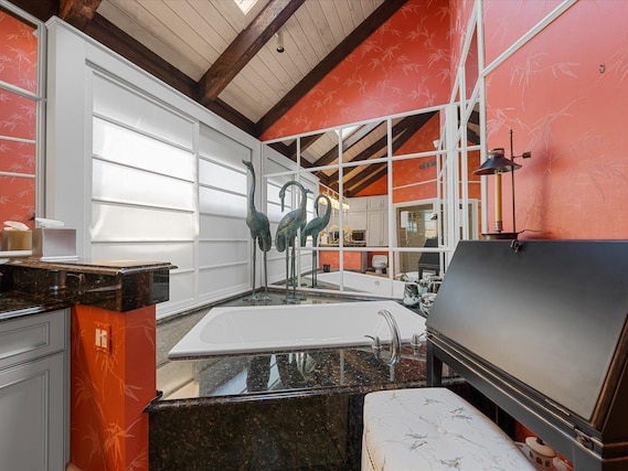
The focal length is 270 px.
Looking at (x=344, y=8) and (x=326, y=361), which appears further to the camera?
(x=344, y=8)

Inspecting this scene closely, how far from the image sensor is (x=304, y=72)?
9.72 feet

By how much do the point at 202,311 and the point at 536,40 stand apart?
2.57 m

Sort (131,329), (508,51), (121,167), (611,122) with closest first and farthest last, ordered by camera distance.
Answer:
(611,122), (131,329), (508,51), (121,167)

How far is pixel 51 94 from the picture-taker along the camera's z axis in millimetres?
1460

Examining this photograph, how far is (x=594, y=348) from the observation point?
558 mm

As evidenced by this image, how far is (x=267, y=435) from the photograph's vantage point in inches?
42.4

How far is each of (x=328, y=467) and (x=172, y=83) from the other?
270cm

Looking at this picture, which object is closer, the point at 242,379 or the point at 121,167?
the point at 242,379

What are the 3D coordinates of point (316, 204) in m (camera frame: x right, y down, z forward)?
(0.02, -0.34, 2.96)

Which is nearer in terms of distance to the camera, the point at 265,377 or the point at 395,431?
the point at 395,431

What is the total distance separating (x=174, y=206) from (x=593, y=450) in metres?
2.42

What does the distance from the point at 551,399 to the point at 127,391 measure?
128 centimetres

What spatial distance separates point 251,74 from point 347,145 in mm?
1177

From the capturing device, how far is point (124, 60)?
1738 millimetres

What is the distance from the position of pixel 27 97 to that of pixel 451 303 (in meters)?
2.34

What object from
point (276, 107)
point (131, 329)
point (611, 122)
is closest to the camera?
point (611, 122)

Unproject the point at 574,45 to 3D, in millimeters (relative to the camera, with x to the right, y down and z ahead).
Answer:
(814, -594, 841)

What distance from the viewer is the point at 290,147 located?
10.5 feet

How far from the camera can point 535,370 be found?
25.7 inches

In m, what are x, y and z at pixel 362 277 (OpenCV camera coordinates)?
(0.51, 0.44, 2.82)

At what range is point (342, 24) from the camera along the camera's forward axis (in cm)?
270

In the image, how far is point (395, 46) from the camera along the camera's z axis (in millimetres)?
2727
